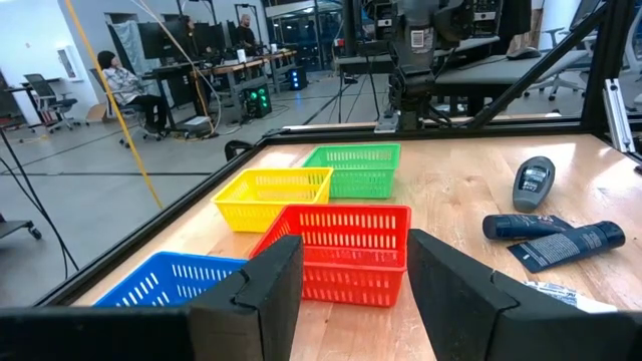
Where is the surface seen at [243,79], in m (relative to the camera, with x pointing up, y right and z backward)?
(1.173, -0.907, -3.657)

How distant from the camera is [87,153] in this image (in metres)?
3.482

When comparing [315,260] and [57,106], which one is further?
[57,106]

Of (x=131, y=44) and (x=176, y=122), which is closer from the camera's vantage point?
(x=131, y=44)

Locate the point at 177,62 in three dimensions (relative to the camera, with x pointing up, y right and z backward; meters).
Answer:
(1.241, -1.503, -3.309)

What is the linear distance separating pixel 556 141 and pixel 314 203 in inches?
20.67

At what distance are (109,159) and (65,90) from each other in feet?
5.845

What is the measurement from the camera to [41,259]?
174.2 cm

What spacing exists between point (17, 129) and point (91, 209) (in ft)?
9.540

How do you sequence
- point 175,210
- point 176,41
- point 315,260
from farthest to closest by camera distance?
point 176,41 > point 175,210 > point 315,260

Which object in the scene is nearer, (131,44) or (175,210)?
(175,210)

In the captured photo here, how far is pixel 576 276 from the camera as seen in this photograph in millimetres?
313

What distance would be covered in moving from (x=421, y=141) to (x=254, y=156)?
388mm

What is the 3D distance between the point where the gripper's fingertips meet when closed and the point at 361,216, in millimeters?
274

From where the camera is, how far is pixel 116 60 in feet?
11.374

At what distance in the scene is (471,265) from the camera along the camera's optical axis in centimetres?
7.8

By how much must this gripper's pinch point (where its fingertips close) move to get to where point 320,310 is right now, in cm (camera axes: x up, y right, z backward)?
(-10.4, -1.3, -20.5)

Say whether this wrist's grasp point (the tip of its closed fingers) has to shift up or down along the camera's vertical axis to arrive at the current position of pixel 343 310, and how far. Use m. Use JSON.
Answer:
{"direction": "down", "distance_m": 0.103}

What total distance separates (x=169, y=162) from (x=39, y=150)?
7.386 feet

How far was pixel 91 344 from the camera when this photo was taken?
3.7 centimetres

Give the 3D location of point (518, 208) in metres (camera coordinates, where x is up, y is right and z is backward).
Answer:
(-0.033, 0.259, -0.430)

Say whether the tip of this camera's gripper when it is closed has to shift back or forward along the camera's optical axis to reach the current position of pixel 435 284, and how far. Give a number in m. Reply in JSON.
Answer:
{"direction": "back", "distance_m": 0.026}

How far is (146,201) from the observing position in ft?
7.352

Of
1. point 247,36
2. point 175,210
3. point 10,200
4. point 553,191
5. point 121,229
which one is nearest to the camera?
point 553,191

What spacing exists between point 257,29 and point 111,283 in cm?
416.5

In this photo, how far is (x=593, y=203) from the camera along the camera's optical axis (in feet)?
1.391

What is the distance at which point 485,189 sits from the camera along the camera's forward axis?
49.6cm
